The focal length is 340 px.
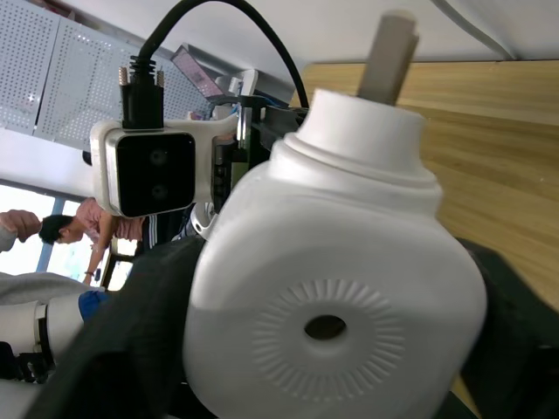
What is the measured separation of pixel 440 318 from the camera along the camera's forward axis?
6.6 cm

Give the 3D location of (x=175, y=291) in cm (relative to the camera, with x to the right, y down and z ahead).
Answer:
(-2.3, 1.8, 7.1)

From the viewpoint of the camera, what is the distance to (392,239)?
0.208ft

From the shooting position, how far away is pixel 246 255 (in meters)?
0.063

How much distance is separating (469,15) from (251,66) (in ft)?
2.711

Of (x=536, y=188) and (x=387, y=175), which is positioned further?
(x=536, y=188)

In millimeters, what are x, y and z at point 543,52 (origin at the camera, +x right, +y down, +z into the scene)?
(246, -144, 312)

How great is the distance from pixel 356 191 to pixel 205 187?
136mm

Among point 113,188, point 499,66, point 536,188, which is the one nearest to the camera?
point 113,188

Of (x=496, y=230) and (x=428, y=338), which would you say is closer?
(x=428, y=338)

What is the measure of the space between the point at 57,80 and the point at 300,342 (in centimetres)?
157.4

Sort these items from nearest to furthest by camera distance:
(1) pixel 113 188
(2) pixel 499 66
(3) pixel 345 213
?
(3) pixel 345 213 < (1) pixel 113 188 < (2) pixel 499 66

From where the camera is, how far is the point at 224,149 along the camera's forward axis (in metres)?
0.171

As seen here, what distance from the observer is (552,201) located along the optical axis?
0.877ft

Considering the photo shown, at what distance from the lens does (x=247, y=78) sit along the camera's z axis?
1.089 m

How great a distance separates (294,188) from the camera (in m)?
0.067

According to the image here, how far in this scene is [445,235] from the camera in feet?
0.224

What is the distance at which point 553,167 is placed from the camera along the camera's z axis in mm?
272

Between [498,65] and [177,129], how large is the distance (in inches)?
12.97

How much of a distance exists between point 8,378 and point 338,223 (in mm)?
387

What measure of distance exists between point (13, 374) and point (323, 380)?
368mm

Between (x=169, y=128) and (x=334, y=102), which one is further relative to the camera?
(x=169, y=128)

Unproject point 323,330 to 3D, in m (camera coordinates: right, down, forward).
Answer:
(0.009, 0.027, 0.073)
